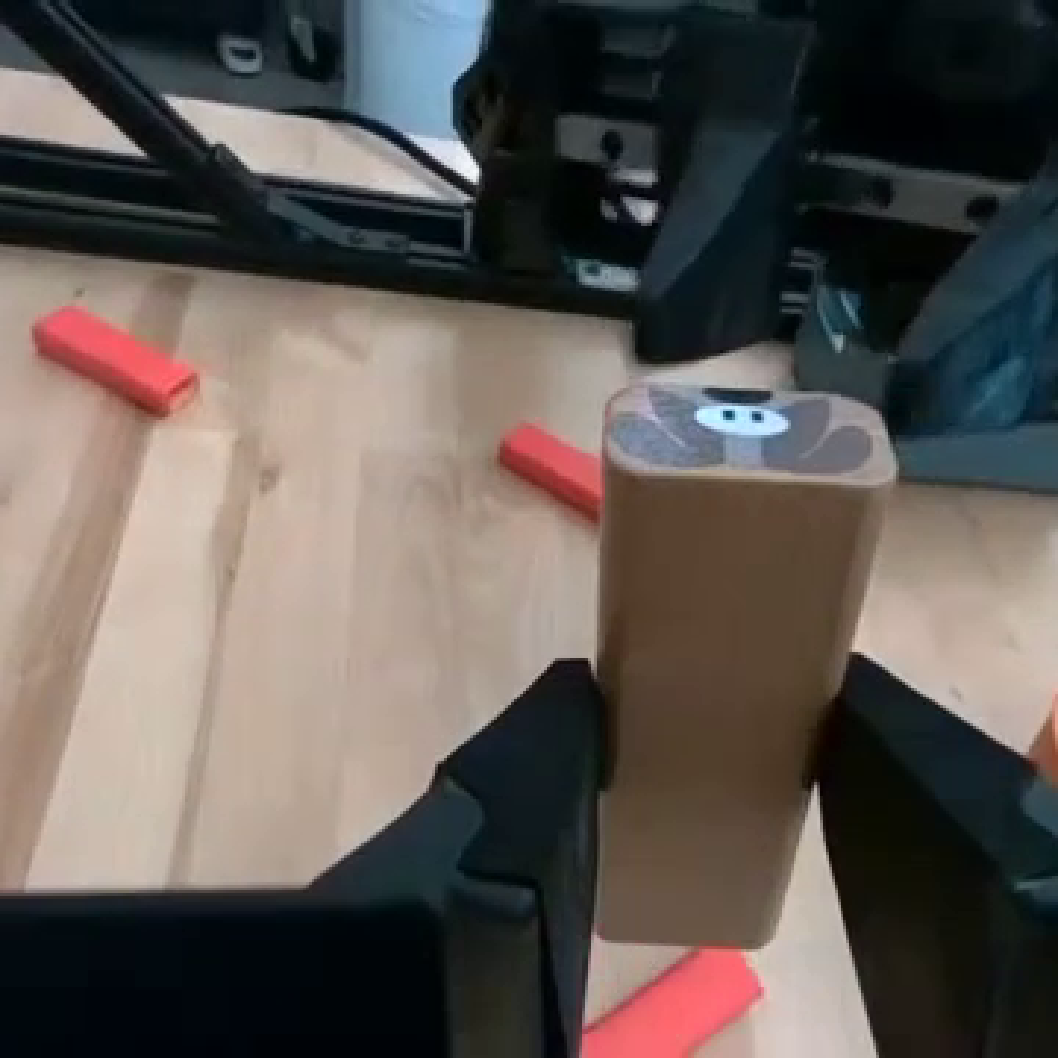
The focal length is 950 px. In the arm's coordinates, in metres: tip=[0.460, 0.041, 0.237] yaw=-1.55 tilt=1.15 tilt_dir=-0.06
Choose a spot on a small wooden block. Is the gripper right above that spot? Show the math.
Small wooden block: pixel (753, 471)
Spot straight below the gripper: (703, 694)
Gap right in the picture: about -0.004 m
Gap up in the picture: about -0.001 m
Picture right, in the arm's axes = (cos(yaw), sin(yaw)) = (cos(-1.55), sin(-1.55)) = (0.021, -1.000)
Picture up, in the arm's axes = (-sin(yaw), cos(yaw)) = (1.000, 0.021)
Move = gap right * picture right + gap up * picture up = -0.004 * (0.021, -1.000) + (-0.001) * (1.000, 0.021) = (-0.001, 0.004) m
Target = tip + move = (0.460, 0.041) + (-0.001, 0.004) = (0.459, 0.045) m
Distance to move = sqrt((-0.001)^2 + 0.004^2) = 0.004 m
Lined up (within 0.02 m)? 0.004 < 0.02, so yes
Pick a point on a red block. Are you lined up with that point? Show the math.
Red block: pixel (107, 354)
Spot straight below the gripper: (703, 694)
Gap right in the picture: about -0.211 m
Gap up in the picture: about 0.300 m
Picture right, in the arm's axes = (cos(yaw), sin(yaw)) = (cos(-1.55), sin(-1.55)) = (0.021, -1.000)
Picture up, in the arm's axes = (-sin(yaw), cos(yaw)) = (1.000, 0.021)
Move = gap right * picture right + gap up * picture up = -0.211 * (0.021, -1.000) + 0.300 * (1.000, 0.021) = (0.296, 0.217) m
Target = tip + move = (0.460, 0.041) + (0.296, 0.217) = (0.756, 0.258) m
Distance to move = sqrt(0.296^2 + 0.217^2) = 0.367 m
Lined up (within 0.02 m)? 0.367 >= 0.02, so no
